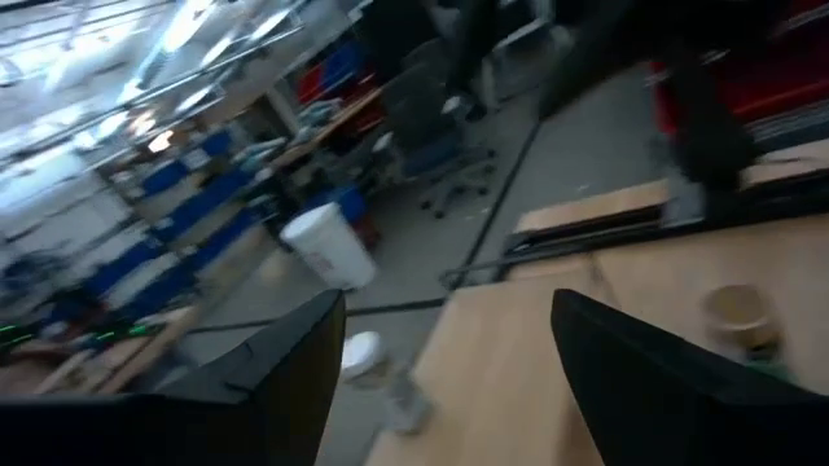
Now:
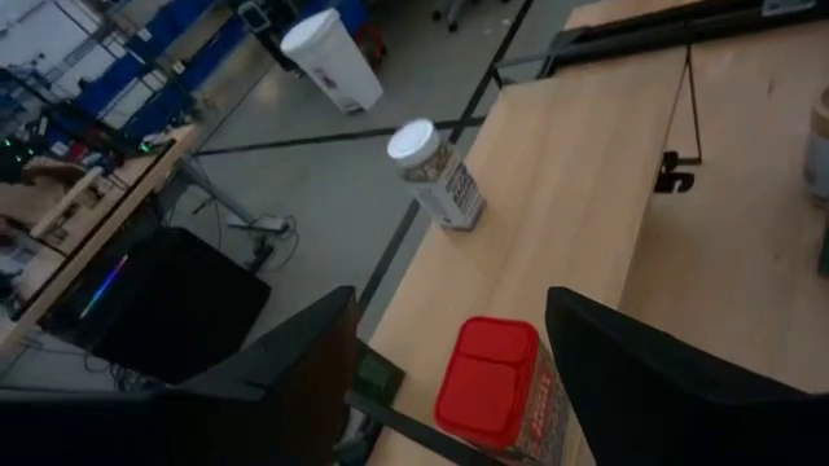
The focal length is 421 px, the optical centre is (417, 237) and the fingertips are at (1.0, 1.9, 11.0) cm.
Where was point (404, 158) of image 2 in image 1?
[352, 367]
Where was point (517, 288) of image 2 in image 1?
out of view
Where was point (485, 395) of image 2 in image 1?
out of view
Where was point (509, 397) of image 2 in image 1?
out of view
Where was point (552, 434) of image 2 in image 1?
out of view
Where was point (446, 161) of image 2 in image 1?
[389, 369]
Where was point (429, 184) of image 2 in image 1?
[375, 391]
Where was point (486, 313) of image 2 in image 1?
out of view
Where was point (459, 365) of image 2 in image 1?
out of view
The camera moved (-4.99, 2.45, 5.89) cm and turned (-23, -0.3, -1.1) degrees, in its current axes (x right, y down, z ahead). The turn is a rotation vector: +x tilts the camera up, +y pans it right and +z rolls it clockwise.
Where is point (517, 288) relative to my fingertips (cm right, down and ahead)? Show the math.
Match in image 1: out of view, so can't triangulate
Depth by eye ≈ 33.8 cm
Right of the camera = (x − centre x) × depth ÷ focal length = (517 − 417) × 33.8 ÷ 421 = 8.0 cm
Down from the camera = (y − centre y) × depth ÷ focal length = (288 − 237) × 33.8 ÷ 421 = 4.1 cm
Offset = (right, down, depth) − fingertips = (8.0, 4.1, 33.8) − (1.0, 1.9, 11.0) = (7.0, 2.2, 22.8) cm
Would the fingertips close on that exact spot? no
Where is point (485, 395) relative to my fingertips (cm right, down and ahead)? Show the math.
Match in image 1: out of view, so can't triangulate
Depth by eye ≈ 21.2 cm
Right of the camera = (x − centre x) × depth ÷ focal length = (485 − 417) × 21.2 ÷ 421 = 3.4 cm
Down from the camera = (y − centre y) × depth ÷ focal length = (395 − 237) × 21.2 ÷ 421 = 8.0 cm
Offset = (right, down, depth) − fingertips = (3.4, 8.0, 21.2) − (1.0, 1.9, 11.0) = (2.4, 6.1, 10.2) cm
Would the fingertips close on that exact spot? no
